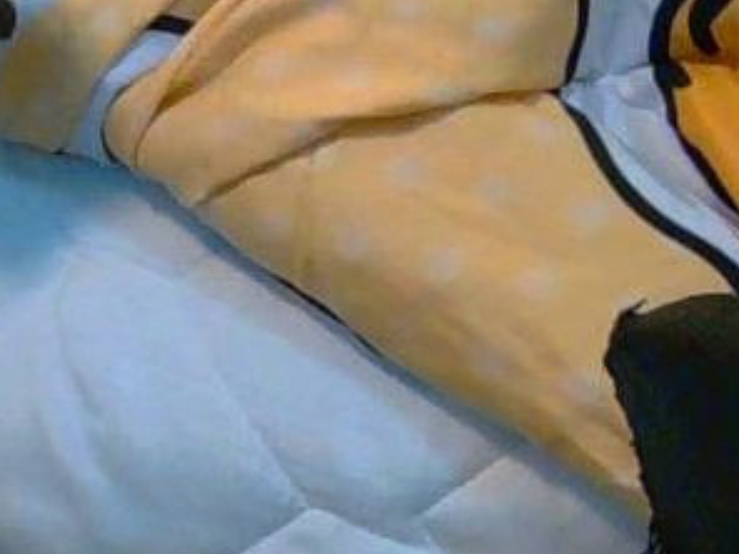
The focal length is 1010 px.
How far does pixel column 250, row 403 lie from the point of view of this shot? I need it in millimeters. Roughly is fine.
Answer: approximately 329 mm
dist pixel column 250, row 403 to pixel column 263, row 535? I need it in millimeters. Roughly is fine.
Answer: approximately 43 mm
how far away is pixel column 400, row 280 from the camera in this shot
I need it in millimeters. Roughly is fine.
Answer: approximately 308 mm
does pixel column 28, row 78 sit further than 200 mm away from the lens
Reply YES or NO.
Answer: YES
